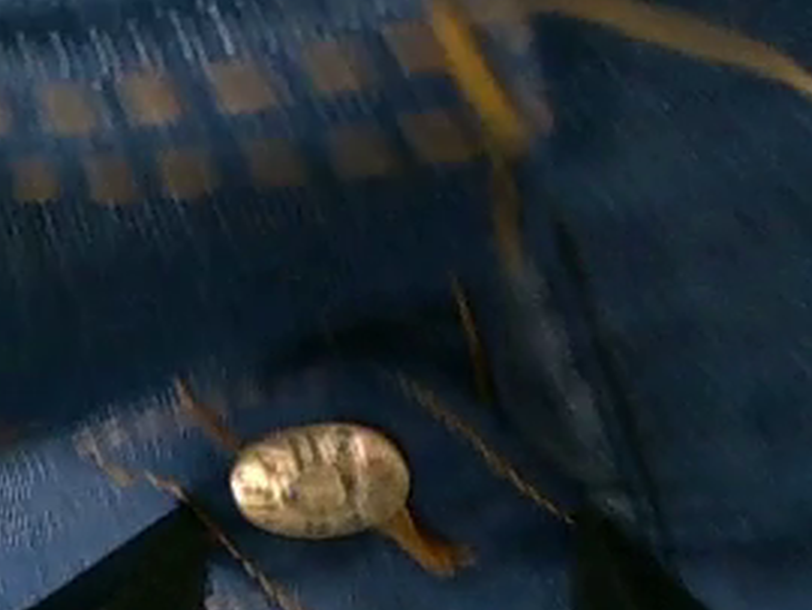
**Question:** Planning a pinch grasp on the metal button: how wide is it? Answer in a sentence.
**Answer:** It's about 2.0 cm across.

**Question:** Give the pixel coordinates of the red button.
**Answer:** I can't answer that: there isn't a red button in the photo.

